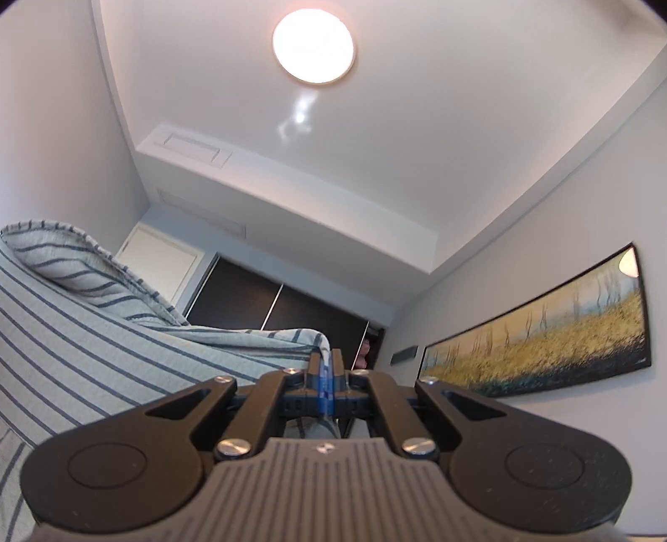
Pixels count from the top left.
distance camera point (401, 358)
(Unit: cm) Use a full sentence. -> The z-distance from the camera to point (401, 358) is 229.9 cm.
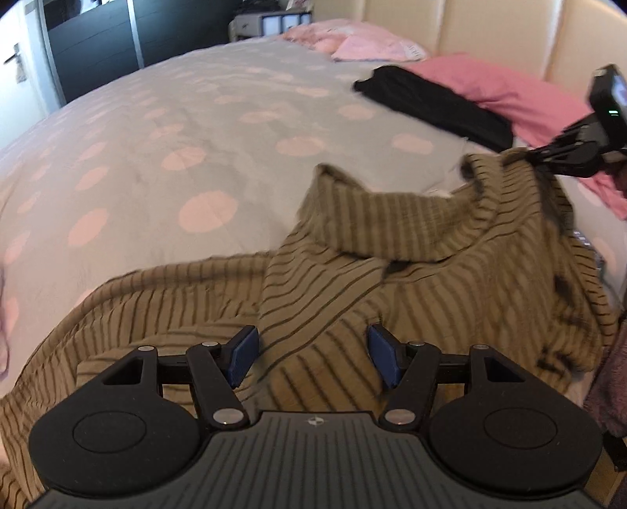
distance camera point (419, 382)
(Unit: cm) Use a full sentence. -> The z-distance from the camera to point (419, 382) is 7.3 cm.
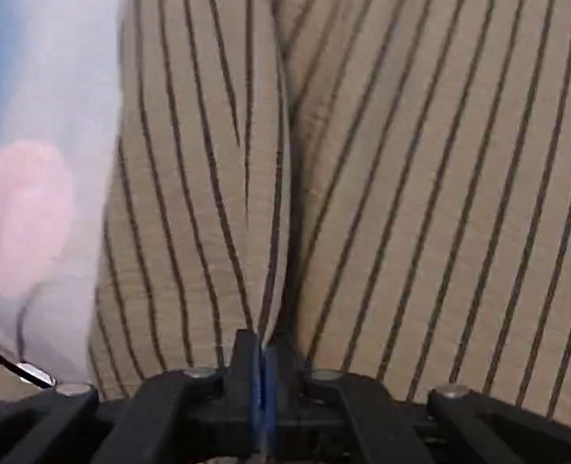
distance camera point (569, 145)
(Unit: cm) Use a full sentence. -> The z-distance from the camera to point (569, 145) is 15.9 cm.
